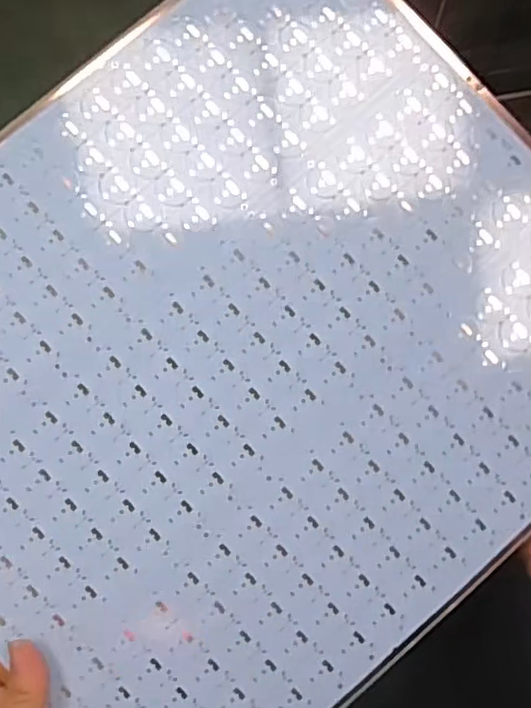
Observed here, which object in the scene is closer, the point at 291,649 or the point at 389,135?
the point at 291,649

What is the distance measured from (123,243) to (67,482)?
0.127m

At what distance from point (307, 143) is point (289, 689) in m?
0.287

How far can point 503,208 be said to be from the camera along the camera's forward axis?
356 mm

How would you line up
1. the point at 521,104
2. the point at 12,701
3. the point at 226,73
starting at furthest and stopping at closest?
the point at 521,104, the point at 226,73, the point at 12,701

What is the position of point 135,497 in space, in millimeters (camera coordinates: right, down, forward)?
(-68, 75, 306)

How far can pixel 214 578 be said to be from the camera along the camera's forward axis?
307 mm

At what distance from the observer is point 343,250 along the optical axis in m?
0.340

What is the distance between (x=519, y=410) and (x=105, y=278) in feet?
0.750

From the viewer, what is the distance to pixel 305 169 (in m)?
0.345

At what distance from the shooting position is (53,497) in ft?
0.989

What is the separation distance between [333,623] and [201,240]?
0.689 ft

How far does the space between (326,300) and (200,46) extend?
154mm

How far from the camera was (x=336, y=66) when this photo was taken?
0.357m

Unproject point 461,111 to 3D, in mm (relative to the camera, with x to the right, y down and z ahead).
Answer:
(104, -129, 363)

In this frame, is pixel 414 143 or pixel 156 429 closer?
pixel 156 429

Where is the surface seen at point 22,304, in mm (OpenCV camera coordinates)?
(-127, -24, 313)

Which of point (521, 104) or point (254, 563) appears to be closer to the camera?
point (254, 563)

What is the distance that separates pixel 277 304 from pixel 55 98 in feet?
0.529

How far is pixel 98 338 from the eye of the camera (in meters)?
0.315

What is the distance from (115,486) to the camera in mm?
306

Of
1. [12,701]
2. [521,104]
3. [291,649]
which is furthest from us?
[521,104]

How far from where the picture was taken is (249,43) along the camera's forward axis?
1.154ft
